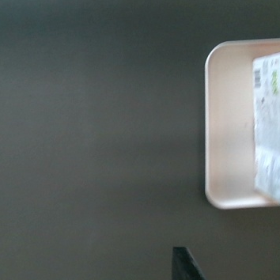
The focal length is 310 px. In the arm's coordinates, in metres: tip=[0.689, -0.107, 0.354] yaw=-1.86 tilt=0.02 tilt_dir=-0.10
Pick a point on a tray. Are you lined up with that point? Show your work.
Tray: at (226, 123)
Where the gripper would land: (94, 151)
Error right in the picture: about 0.219 m
Error up in the picture: about 0.043 m
Picture right, in the arm's axes = (cos(yaw), sin(yaw)) = (cos(-1.86), sin(-1.86)) = (-0.285, -0.958)
Picture up, in the arm's axes = (-sin(yaw), cos(yaw)) = (0.958, -0.285)
Move = error right * picture right + error up * picture up = 0.219 * (-0.285, -0.958) + 0.043 * (0.958, -0.285) = (-0.021, -0.222) m
Goal = tip + move = (0.689, -0.107) + (-0.021, -0.222) = (0.668, -0.329) m
Length of the move = sqrt((-0.021)^2 + (-0.222)^2) = 0.223 m
Lined up (within 0.02 m)? 0.223 >= 0.02, so no
